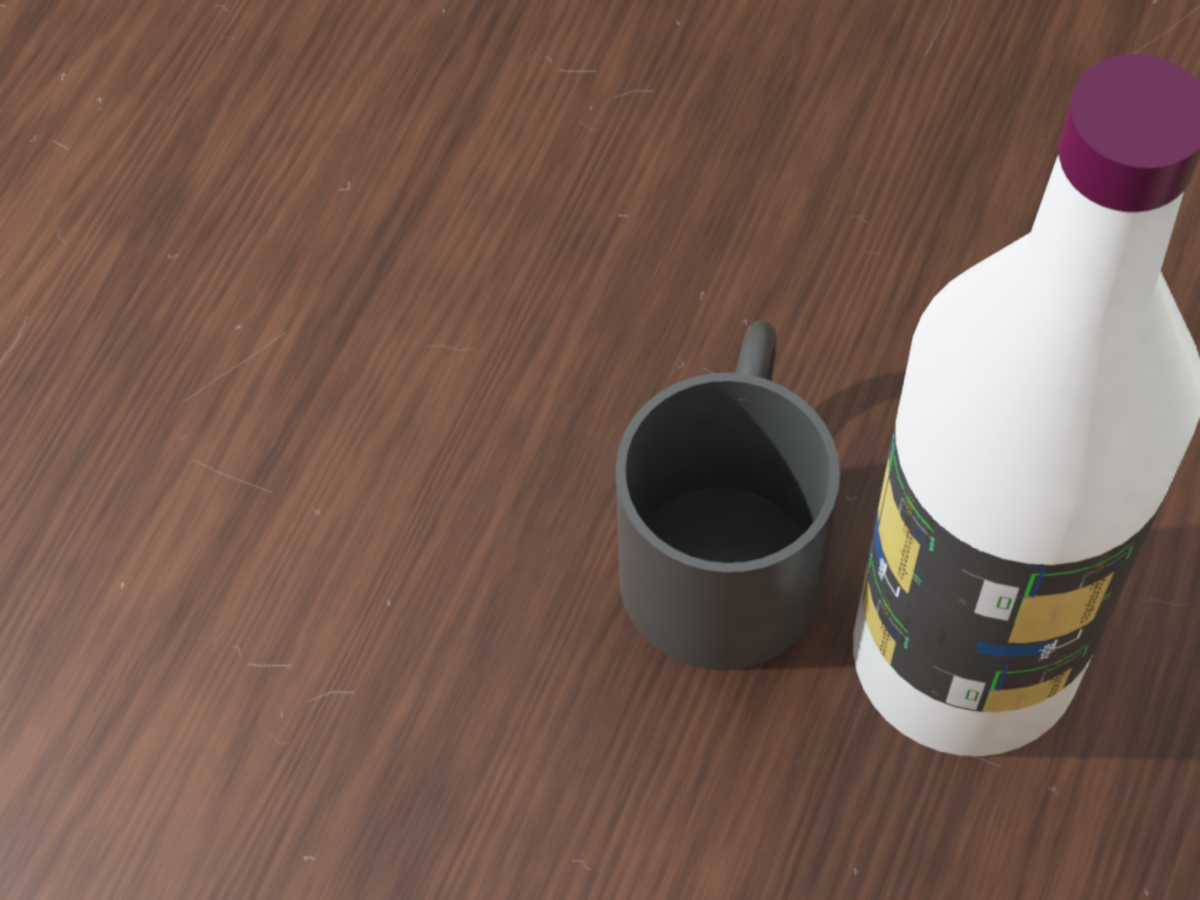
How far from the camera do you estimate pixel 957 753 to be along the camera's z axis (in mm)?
730

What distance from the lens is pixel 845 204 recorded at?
2.726 feet

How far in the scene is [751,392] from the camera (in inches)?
27.99

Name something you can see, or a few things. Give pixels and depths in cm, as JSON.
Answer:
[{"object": "bottle", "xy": [1037, 434], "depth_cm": 55.4}]

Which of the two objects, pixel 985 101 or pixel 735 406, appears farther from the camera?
pixel 985 101

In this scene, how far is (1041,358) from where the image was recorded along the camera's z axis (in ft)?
1.774

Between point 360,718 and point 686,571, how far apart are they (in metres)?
0.132

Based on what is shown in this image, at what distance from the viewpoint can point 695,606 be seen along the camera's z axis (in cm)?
70.3

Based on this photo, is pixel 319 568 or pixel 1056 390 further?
pixel 319 568

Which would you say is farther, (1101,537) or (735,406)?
(735,406)

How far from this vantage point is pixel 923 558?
2.059 ft

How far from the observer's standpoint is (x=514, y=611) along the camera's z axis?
0.758m

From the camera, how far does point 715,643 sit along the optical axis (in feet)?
2.383

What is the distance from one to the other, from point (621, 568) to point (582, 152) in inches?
7.30

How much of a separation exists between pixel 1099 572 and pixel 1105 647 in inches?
5.64

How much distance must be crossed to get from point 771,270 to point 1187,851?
25.2cm

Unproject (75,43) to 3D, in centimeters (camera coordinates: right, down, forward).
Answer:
(-20.4, -15.8, 87.3)

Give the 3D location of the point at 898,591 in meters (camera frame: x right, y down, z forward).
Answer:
(0.088, 0.042, 0.660)
